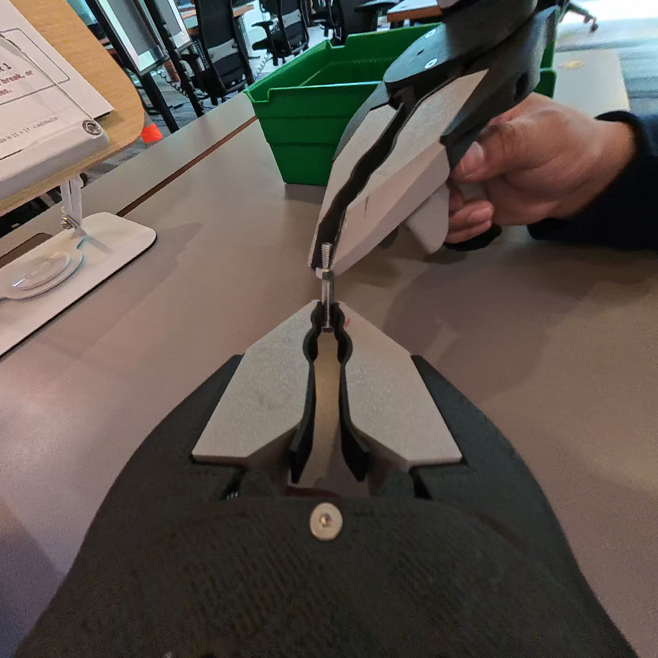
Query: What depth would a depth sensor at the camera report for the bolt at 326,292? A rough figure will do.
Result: 13 centimetres.
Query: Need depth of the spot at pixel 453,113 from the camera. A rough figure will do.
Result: 11 centimetres.
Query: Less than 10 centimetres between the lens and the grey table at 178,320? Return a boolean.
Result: False
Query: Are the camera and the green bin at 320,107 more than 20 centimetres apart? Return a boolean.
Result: True
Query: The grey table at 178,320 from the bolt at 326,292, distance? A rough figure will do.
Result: 18 centimetres.
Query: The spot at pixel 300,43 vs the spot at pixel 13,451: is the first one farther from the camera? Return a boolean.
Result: True
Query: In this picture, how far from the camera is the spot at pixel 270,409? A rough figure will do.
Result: 8 centimetres.
